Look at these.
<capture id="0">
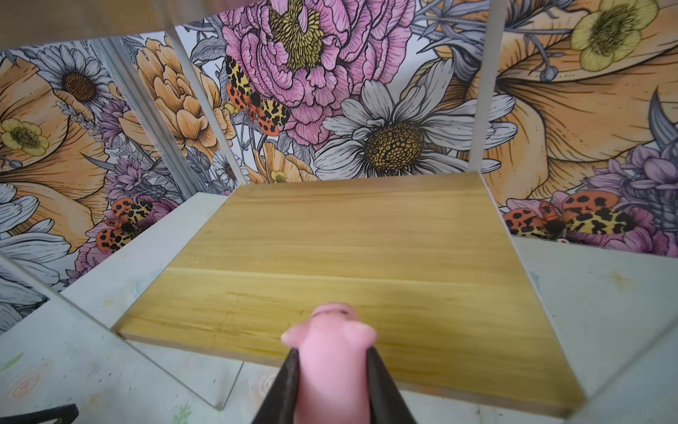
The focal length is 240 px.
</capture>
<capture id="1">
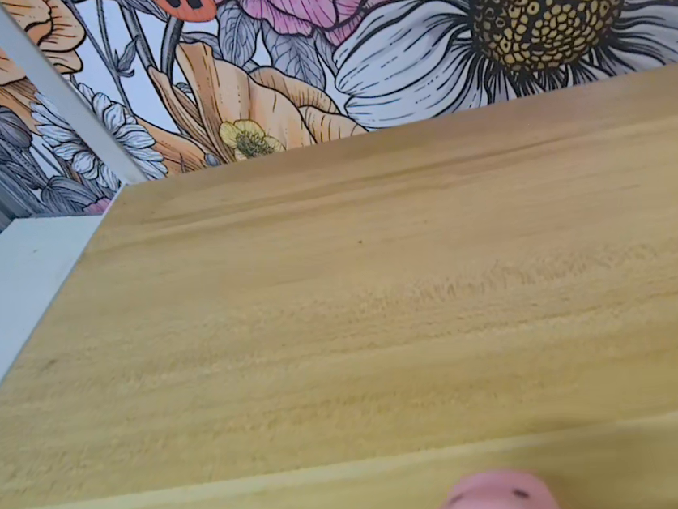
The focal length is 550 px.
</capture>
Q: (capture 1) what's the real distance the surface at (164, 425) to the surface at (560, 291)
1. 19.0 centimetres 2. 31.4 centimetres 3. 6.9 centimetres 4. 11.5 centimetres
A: 4
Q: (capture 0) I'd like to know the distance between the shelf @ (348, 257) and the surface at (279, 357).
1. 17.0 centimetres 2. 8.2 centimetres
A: 2
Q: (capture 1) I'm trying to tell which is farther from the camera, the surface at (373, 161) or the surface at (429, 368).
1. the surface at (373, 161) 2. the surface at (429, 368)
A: 1
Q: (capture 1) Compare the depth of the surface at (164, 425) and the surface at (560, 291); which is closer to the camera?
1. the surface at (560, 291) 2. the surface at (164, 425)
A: 1
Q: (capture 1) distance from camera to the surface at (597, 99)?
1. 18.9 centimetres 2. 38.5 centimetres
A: 1
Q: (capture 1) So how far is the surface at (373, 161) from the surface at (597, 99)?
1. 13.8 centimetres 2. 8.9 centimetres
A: 2
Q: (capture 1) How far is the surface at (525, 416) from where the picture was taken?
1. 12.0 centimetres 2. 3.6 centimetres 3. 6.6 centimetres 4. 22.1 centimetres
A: 1
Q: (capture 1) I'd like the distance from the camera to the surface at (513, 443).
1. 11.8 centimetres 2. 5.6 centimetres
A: 1
